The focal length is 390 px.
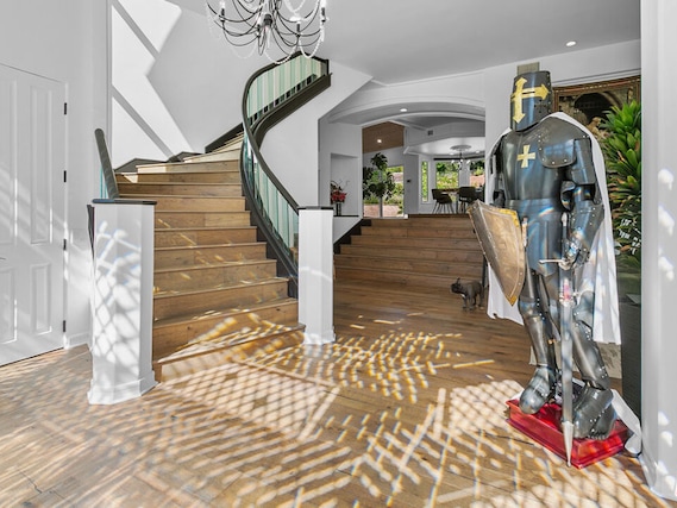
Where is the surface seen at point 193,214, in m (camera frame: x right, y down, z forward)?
(-1.57, -0.43, 4.31)

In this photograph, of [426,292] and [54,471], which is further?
[426,292]

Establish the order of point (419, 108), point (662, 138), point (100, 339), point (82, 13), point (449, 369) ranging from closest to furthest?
point (662, 138)
point (100, 339)
point (449, 369)
point (82, 13)
point (419, 108)

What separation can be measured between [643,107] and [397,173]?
15.1 m

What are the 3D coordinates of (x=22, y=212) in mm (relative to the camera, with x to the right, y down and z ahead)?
(-2605, -343, 3322)

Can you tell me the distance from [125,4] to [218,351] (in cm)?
557

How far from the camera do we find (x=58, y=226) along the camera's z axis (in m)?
3.61

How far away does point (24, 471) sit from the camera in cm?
186

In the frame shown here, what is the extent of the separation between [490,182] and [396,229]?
621cm

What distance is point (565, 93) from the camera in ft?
18.4

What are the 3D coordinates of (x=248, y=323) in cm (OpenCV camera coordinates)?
(-81, 62, 357)

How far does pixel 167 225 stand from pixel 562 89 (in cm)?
567

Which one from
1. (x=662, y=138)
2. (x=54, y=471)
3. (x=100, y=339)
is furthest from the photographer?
(x=100, y=339)

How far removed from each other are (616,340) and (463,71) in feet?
18.6

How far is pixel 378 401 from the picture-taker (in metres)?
2.51

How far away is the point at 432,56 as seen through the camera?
5.73 m

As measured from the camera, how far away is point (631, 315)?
227cm

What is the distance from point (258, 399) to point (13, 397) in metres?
1.61

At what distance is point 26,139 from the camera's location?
3343mm

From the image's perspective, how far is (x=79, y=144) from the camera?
3738 mm

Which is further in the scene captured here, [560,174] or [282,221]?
[282,221]

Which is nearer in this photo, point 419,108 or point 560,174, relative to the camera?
point 560,174

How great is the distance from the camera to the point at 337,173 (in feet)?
32.1
